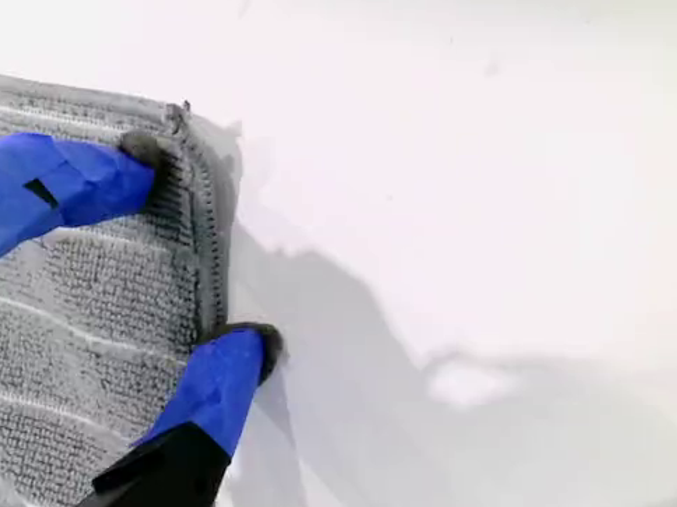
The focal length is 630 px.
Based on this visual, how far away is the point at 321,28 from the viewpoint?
0.126 meters

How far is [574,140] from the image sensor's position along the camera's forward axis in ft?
0.385

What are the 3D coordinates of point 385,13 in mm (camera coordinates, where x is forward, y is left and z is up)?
(121, -9, 45)

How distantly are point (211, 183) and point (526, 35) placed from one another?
71 millimetres

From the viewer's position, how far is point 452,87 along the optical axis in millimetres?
121

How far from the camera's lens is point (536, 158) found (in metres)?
0.120

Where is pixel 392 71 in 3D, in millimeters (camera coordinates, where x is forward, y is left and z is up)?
(124, -10, 35)

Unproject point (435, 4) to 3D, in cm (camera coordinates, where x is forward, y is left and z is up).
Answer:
(11.8, -1.8, 4.6)

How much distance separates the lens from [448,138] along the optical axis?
12.4cm

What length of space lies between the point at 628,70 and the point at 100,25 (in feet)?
0.358

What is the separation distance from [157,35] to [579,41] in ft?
0.281

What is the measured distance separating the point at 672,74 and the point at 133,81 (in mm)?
108

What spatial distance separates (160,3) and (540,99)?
0.081 meters

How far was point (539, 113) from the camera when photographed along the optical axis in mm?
118

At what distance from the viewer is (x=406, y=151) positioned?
0.418 feet

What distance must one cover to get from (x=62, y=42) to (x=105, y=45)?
0.012 meters

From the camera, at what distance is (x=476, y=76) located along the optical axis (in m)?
0.119

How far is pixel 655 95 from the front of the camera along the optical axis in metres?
0.111
